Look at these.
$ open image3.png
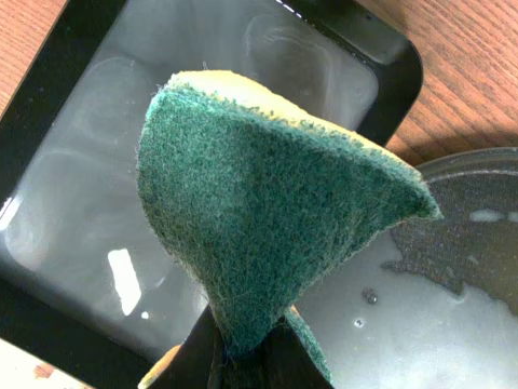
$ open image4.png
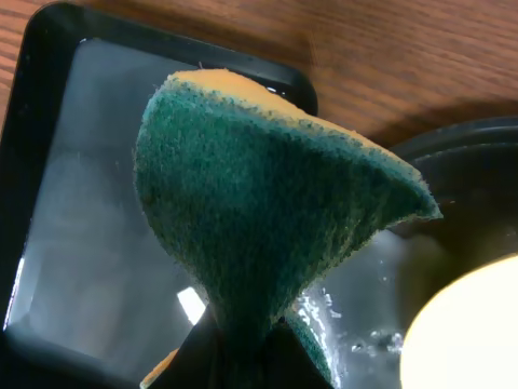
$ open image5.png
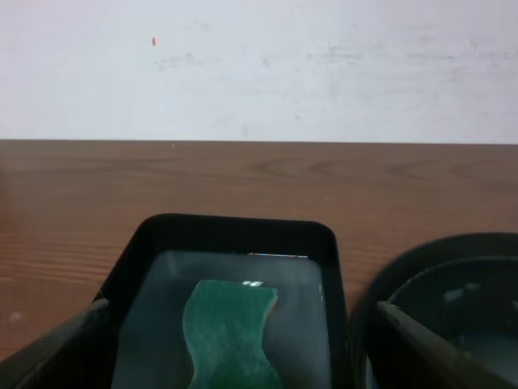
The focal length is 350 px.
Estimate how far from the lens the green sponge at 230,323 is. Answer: 10.0 inches
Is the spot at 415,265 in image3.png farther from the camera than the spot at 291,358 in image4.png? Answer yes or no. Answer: Yes
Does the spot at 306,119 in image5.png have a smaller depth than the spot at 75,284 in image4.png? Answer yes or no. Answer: No
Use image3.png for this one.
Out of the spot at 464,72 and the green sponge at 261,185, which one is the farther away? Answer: The spot at 464,72
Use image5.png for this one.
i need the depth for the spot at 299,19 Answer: 20.0 inches
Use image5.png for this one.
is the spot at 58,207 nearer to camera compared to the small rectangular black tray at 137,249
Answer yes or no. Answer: No
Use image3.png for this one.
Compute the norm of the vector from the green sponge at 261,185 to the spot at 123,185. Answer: 7.3 inches
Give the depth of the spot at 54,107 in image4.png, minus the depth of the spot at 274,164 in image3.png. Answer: 7.1 inches
